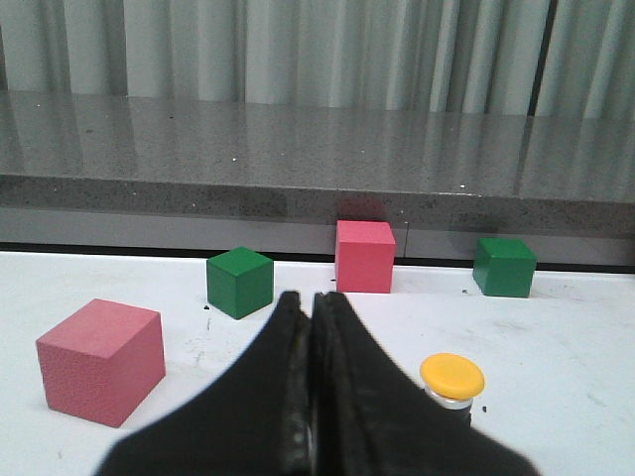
Q: what is distance of point (547,214) to the camera
A) 269 millimeters
B) 2532 millimeters
C) 1199 millimeters
D) 568 millimeters
A: D
Q: Can you tell me whether point (412,182) or point (538,432) is closer to the camera?
A) point (412,182)
B) point (538,432)
A: B
Q: What's the spatial distance between point (163,60) and point (228,81)?
A) 145 millimeters
B) 70 millimeters
C) 303 millimeters
A: A
